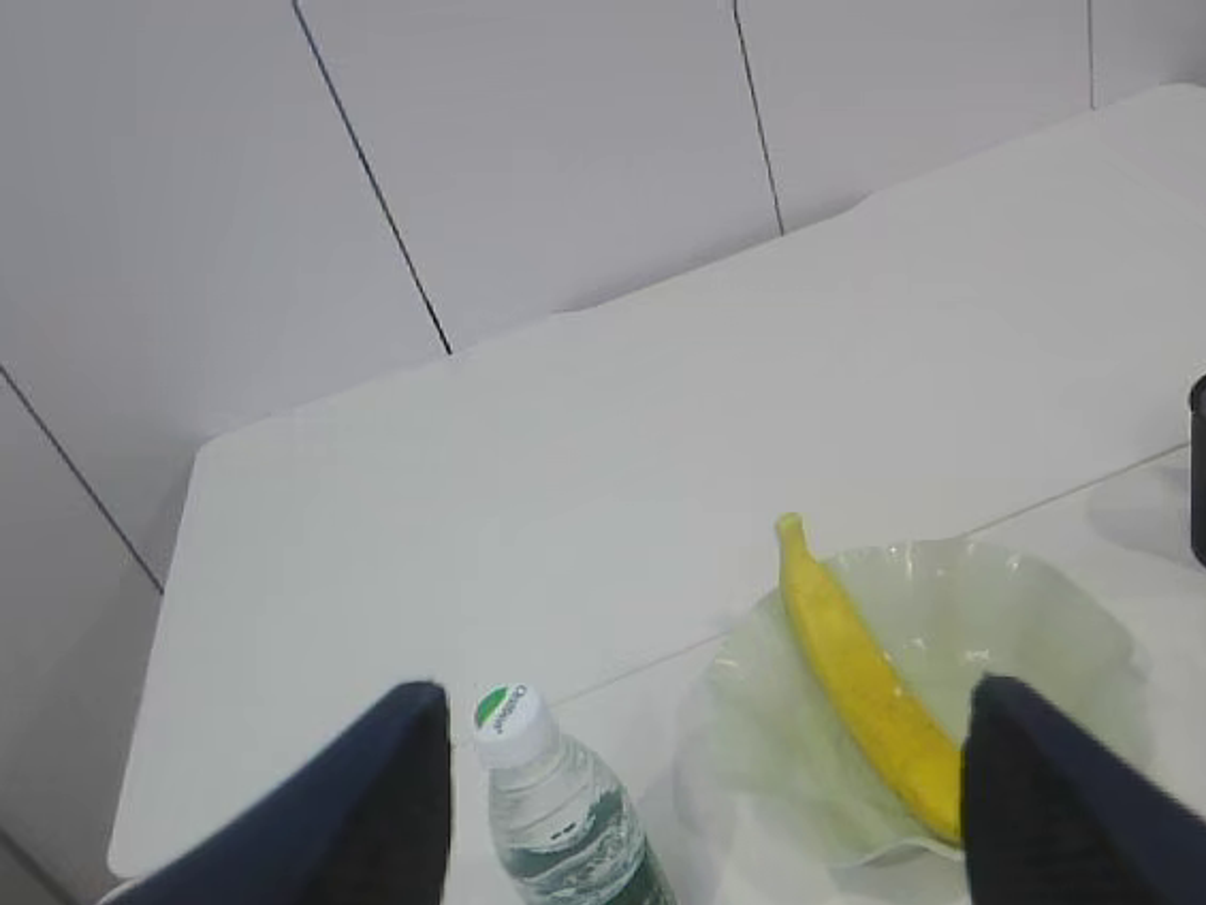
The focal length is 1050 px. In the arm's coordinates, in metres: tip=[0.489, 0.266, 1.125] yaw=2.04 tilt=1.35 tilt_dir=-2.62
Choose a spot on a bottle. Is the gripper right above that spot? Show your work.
Bottle: at (570, 865)
Spot straight below the gripper: below the picture
Gap right in the picture: about -0.108 m
Gap up in the picture: about 0.184 m
Picture right, in the arm's axes = (cos(yaw), sin(yaw)) = (cos(2.04), sin(2.04)) = (-0.452, 0.892)
Picture up, in the arm's axes = (-sin(yaw), cos(yaw)) = (-0.892, -0.452)
Move = gap right * picture right + gap up * picture up = -0.108 * (-0.452, 0.892) + 0.184 * (-0.892, -0.452) = (-0.115, -0.180) m
New position = tip + move = (0.489, 0.266) + (-0.115, -0.180) = (0.374, 0.086) m
Distance to move = sqrt((-0.115)^2 + (-0.180)^2) = 0.214 m
Lined up (within 0.02 m)? 0.214 >= 0.02, so no
